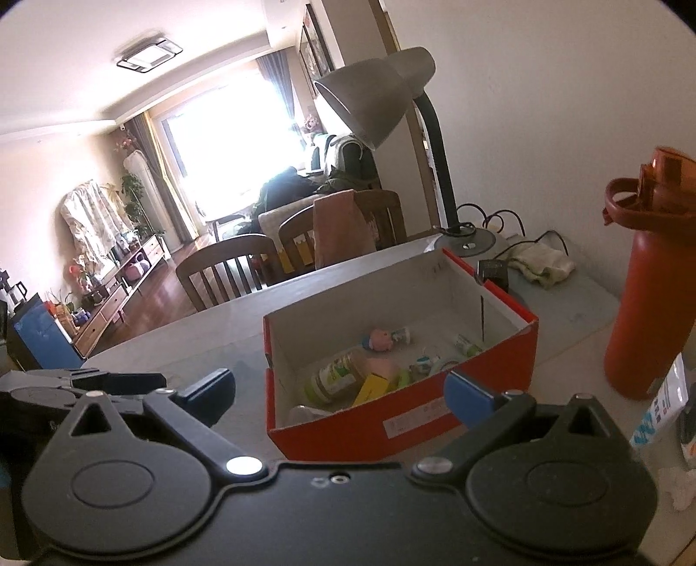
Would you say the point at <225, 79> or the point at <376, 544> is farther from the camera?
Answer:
The point at <225, 79>.
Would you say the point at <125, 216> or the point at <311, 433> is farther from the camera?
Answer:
The point at <125, 216>.
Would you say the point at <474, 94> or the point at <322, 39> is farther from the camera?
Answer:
The point at <322, 39>.
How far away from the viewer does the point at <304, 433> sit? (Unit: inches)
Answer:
Approximately 10.5 in.
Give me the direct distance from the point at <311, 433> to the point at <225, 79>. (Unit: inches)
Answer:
Approximately 171.0 in.
